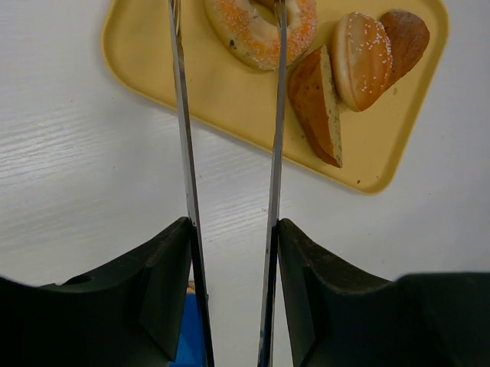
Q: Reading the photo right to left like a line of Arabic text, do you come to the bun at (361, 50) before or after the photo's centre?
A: before
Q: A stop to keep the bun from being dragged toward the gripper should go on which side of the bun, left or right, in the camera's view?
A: left
